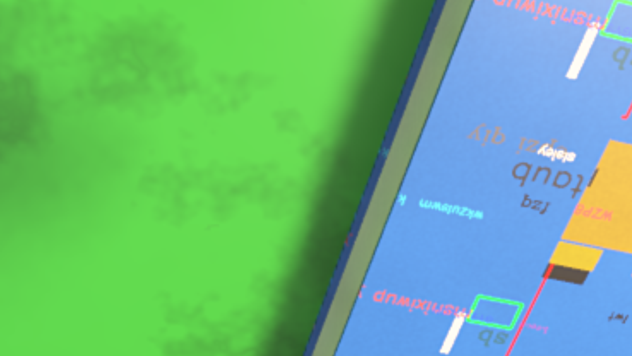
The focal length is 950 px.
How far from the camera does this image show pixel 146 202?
167mm

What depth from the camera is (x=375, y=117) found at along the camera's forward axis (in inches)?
6.42

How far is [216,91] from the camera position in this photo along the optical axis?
0.516 feet

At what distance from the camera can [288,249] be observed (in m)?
0.175

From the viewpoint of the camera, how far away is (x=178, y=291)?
17.7cm

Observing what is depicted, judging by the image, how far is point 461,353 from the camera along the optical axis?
0.557 feet

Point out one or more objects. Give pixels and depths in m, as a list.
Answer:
- book (572, 211): 0.157 m

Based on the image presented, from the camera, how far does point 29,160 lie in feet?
0.525

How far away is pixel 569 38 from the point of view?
0.141 metres

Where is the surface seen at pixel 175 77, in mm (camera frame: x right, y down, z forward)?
(-23, -17, 155)

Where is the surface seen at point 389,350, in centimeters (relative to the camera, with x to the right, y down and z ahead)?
(1.3, 3.0, 16.8)
